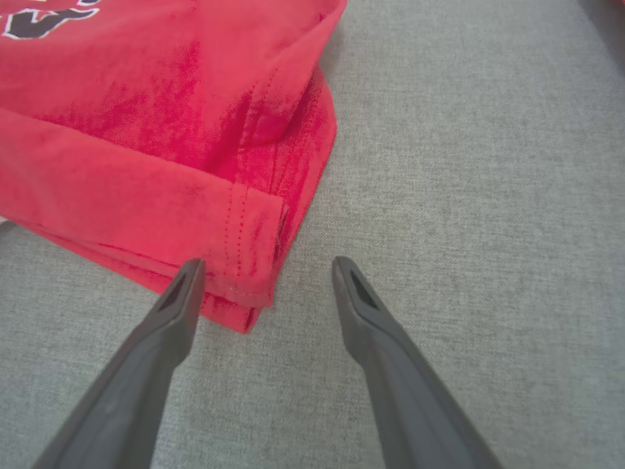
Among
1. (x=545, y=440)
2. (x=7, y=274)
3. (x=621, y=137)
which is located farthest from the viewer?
(x=621, y=137)

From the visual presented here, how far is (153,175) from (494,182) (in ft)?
0.446

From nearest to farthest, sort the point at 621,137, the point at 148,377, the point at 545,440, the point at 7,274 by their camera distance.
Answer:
the point at 148,377 < the point at 545,440 < the point at 7,274 < the point at 621,137

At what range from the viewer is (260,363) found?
107 millimetres

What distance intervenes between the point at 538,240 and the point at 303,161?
0.096 m

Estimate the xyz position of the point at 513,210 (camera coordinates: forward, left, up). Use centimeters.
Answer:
(13.3, -7.8, 0.9)

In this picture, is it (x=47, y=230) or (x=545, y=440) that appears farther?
(x=47, y=230)

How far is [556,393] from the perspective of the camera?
0.107 metres

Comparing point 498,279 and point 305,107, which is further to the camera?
point 305,107

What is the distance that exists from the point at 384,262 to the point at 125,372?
0.093 m

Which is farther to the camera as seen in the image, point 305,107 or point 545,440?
point 305,107

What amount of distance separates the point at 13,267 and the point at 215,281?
0.314ft

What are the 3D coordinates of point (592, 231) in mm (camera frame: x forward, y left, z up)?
(130, -107, 1)

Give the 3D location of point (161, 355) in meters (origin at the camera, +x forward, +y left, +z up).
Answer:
(0.070, 0.036, -0.028)

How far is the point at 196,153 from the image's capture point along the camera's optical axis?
13.9 cm

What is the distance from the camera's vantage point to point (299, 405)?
0.102m

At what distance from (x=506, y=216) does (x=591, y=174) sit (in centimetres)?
4.3

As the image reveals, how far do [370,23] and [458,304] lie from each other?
0.524 feet

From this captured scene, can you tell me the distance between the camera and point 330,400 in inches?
4.05

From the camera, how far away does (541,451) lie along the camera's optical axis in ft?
0.328

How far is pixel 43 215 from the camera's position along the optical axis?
4.98 inches

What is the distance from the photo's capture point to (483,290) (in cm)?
12.0

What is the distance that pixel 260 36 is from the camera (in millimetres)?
143
